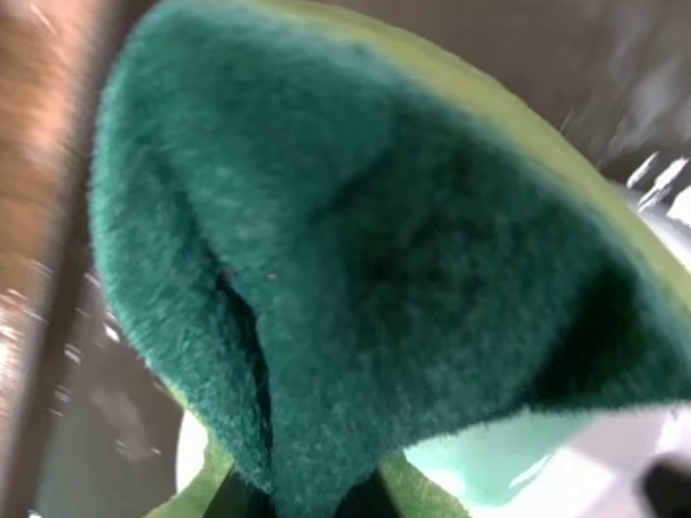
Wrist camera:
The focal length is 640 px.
Question: What depth would a depth sensor at the camera report for pixel [211, 501]?
(A) 198 mm
(B) 119 mm
(C) 72 mm
Answer: C

Question: So how far away from us is pixel [631, 163] in this picture?
(A) 201 mm
(B) 730 mm
(C) 383 mm
(D) 1391 mm
Answer: A

Question: Give the depth of pixel [28, 456] relative to the camera.
(A) 199 mm
(B) 96 mm
(C) 23 mm
(D) 47 mm
Answer: A

Question: Depth to pixel [61, 450], please.
(A) 200 mm
(B) 308 mm
Answer: A

Question: So how far away from us is pixel [101, 97] in this picture?
(A) 356 mm
(B) 759 mm
(C) 167 mm
Answer: C

Question: What distance separates pixel [28, 456] from pixel [101, 97]?
(A) 117 mm
(B) 178 mm
(C) 76 mm
Answer: A

Question: Is the distance from the camera to pixel [642, 197] greater than the distance to pixel [42, 36]?
(A) Yes
(B) No
Answer: A

Question: So how far is pixel [631, 163] from pixel [642, 197]?
Answer: 12 mm.

